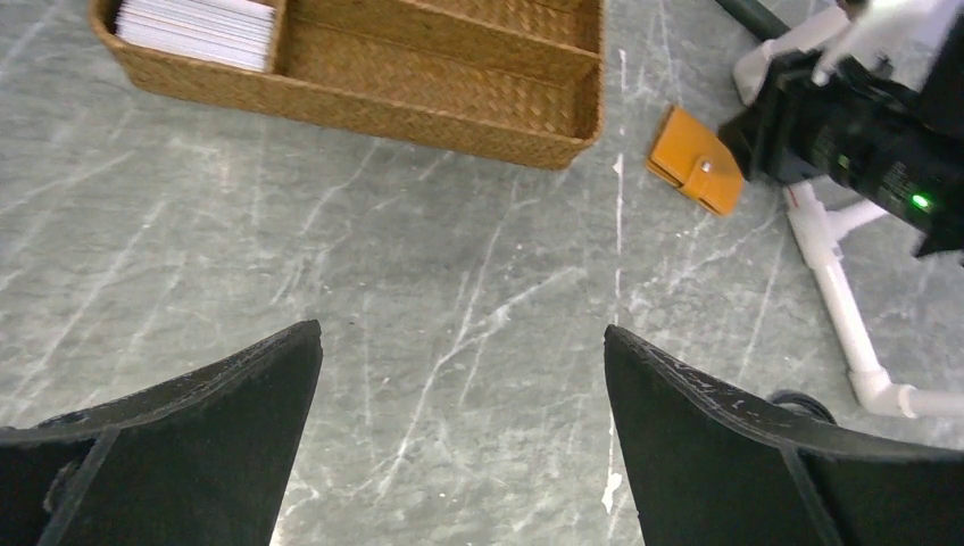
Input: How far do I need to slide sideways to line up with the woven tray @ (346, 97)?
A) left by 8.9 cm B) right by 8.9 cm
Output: A
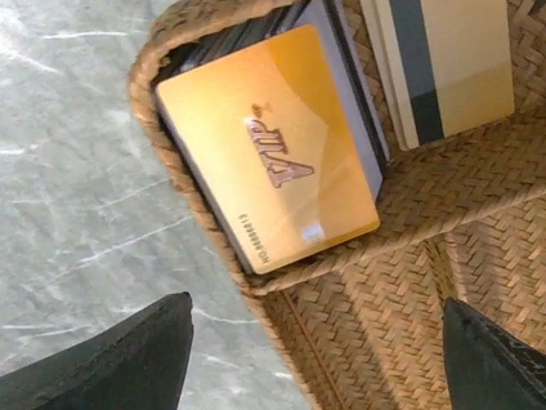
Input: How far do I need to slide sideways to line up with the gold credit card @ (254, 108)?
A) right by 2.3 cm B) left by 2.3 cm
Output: B
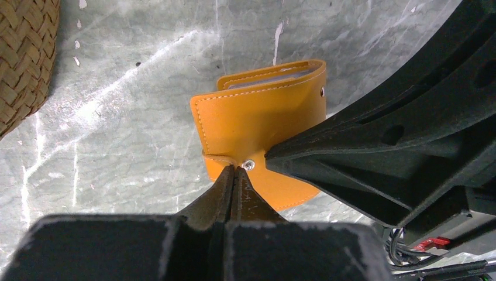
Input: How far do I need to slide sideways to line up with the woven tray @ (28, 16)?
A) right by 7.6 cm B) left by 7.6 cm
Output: B
